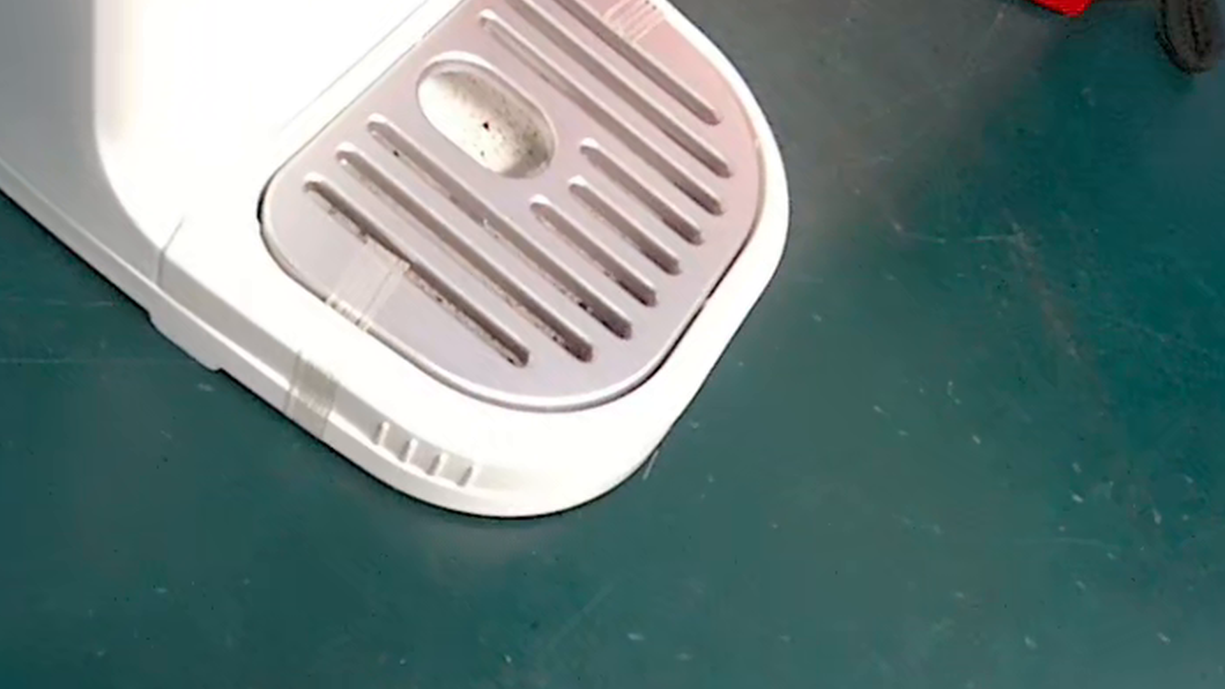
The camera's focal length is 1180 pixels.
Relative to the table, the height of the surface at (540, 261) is 0.7 inches.
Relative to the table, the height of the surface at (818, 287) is 0.0 inches.
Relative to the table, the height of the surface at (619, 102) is 0.8 inches.
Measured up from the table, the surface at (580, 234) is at 0.7 inches.
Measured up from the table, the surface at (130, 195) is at 0.8 inches.
